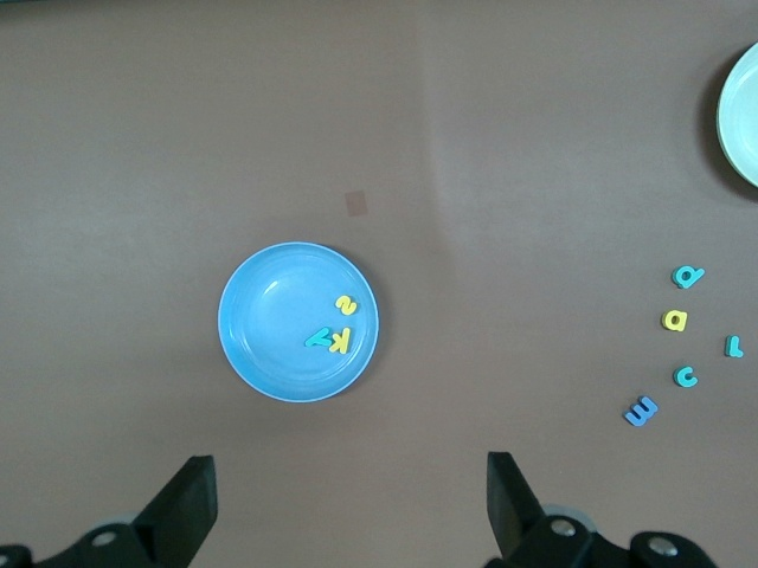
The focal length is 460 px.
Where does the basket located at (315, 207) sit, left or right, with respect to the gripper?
not visible

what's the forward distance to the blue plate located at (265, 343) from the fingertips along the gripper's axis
16.5 in

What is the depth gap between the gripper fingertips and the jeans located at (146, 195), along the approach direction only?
jeans not found

